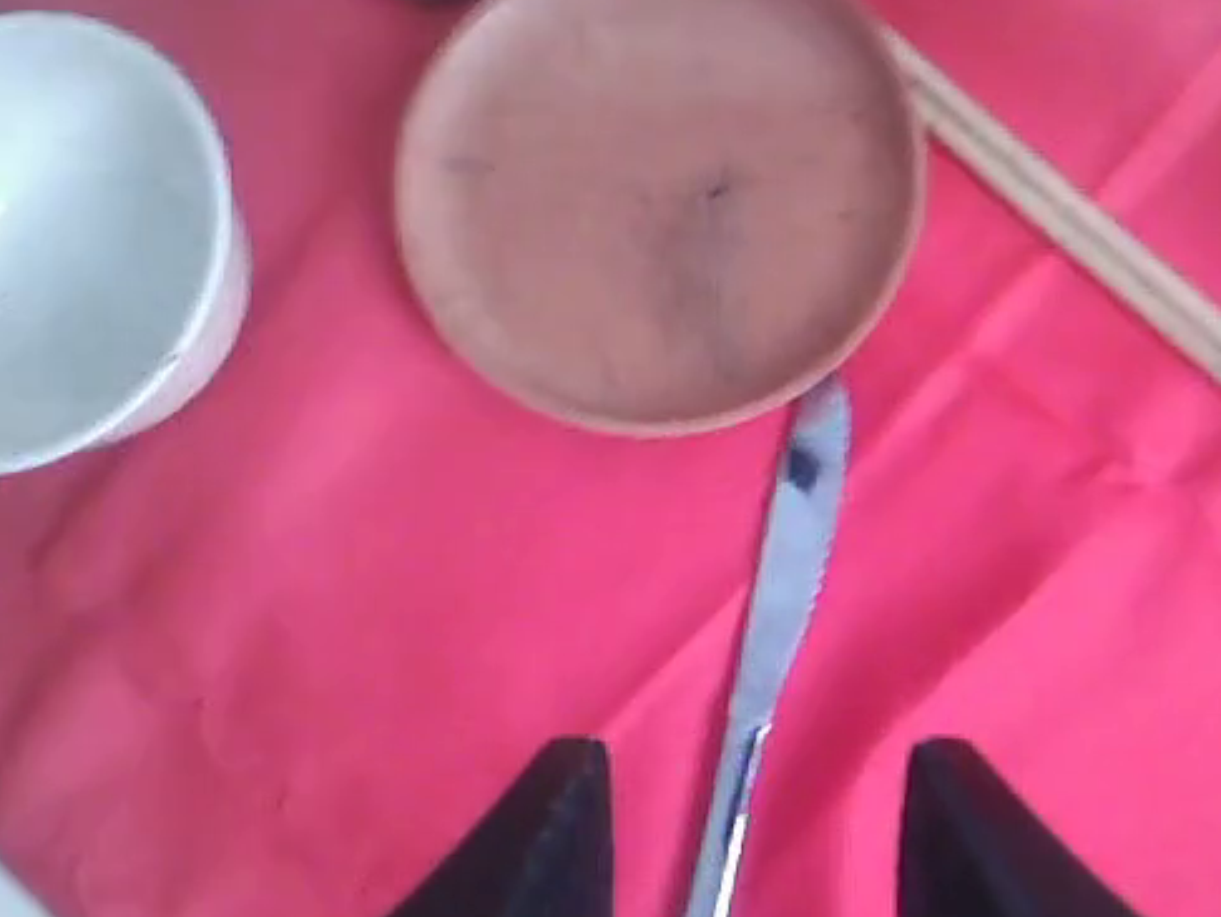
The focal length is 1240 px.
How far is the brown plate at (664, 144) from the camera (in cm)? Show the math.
True size ≈ 14.8 cm
Edges: (398, 182), (923, 182)
Size in the image = 923 − 398 = 525 px
Depth = focal length × true size / size in the image = 1240 × 14.8 / 525 = 35.0 cm
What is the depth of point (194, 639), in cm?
34.9
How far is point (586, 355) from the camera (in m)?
0.342
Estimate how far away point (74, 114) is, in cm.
36.2
